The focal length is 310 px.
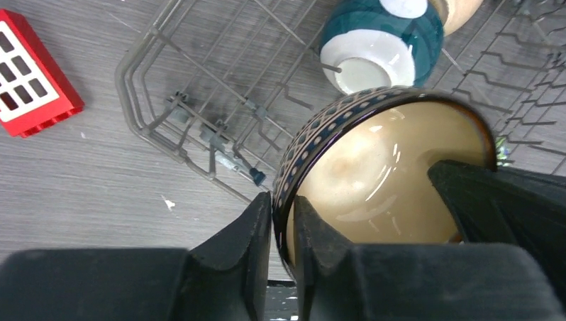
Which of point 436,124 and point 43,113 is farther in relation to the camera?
point 43,113

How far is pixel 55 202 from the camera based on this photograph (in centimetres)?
34.9

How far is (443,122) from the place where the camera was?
147mm

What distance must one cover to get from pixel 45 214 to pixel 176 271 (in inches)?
16.24

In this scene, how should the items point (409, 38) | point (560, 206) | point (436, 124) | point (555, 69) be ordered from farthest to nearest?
point (555, 69) → point (409, 38) → point (436, 124) → point (560, 206)

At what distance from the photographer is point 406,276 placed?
32mm

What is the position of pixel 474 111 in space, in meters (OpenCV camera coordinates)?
(0.083, -0.021, 0.131)

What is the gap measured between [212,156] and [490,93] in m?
0.410

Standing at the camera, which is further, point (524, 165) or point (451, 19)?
point (524, 165)

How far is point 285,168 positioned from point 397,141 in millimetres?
71

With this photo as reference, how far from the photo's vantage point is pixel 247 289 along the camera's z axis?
0.069 metres

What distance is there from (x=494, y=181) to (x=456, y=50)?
35.1cm

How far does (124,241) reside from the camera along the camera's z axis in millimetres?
380

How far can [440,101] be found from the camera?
128 mm

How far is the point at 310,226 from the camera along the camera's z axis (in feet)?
0.324

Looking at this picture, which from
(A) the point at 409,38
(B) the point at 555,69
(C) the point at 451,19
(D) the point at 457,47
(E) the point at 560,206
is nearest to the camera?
(E) the point at 560,206

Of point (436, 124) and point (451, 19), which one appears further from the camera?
point (451, 19)

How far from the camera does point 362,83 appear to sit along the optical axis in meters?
0.285

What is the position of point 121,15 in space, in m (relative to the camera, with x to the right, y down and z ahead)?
(-0.167, -0.149, 0.317)

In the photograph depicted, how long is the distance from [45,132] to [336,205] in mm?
326

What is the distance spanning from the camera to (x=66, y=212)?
355 millimetres

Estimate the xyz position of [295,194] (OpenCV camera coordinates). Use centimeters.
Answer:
(0.5, 1.4, 12.7)

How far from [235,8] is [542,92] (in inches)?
18.94
